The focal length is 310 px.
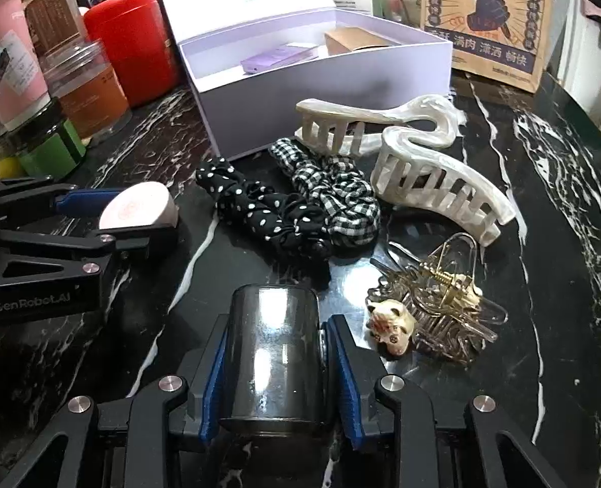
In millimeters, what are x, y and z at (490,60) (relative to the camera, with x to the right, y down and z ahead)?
(221, -207, 263)

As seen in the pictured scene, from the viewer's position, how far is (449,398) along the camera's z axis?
10.5 centimetres

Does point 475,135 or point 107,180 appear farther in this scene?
point 107,180

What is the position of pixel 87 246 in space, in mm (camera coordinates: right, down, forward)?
(-93, 2, 115)

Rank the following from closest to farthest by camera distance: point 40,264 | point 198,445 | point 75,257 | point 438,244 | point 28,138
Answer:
point 198,445 < point 40,264 < point 75,257 < point 438,244 < point 28,138

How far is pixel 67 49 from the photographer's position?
22.0 centimetres

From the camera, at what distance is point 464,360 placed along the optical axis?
108mm

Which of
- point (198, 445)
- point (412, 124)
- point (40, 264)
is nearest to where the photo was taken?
point (198, 445)

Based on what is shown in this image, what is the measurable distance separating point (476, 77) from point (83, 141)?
0.46 m

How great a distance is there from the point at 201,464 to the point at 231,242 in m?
0.12

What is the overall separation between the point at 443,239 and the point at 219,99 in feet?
0.53

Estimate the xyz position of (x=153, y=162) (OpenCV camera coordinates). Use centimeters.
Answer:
(-12.4, -7.0, 23.9)

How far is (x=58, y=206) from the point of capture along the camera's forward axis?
5.88 inches

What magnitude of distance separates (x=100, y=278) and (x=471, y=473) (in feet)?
0.45

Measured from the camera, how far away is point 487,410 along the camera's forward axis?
64 millimetres

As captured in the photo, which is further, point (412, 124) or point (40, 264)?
point (412, 124)

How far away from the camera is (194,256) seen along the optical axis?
167 mm

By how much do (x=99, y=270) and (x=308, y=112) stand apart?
125 mm

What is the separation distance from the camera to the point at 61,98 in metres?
0.23

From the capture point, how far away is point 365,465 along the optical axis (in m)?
0.09

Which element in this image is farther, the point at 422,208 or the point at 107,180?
the point at 107,180

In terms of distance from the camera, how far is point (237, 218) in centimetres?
16.7

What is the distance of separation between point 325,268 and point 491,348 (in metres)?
0.09
